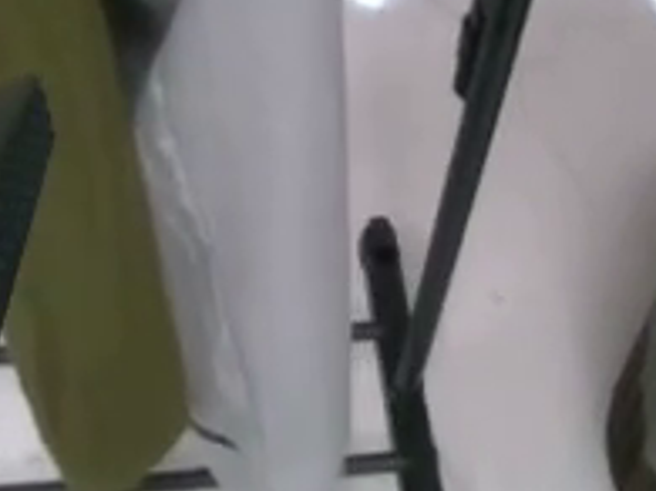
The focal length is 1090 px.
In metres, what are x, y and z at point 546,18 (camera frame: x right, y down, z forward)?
(0.296, -0.308, 1.429)

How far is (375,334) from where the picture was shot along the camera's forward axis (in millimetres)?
1130

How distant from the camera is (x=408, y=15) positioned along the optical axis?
1.417 m

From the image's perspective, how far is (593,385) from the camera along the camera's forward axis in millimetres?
1128

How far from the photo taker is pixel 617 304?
118.3 cm

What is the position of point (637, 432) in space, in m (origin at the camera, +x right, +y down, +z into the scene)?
(0.272, 0.160, 0.957)

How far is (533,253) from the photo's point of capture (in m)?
1.216

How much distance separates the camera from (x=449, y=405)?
110.5 centimetres

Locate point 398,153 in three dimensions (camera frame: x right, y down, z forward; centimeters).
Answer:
(8.7, -11.3, 128.7)

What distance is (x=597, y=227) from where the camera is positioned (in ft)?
4.079

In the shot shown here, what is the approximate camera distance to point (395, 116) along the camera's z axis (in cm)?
132.3

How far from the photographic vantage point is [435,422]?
3.580ft
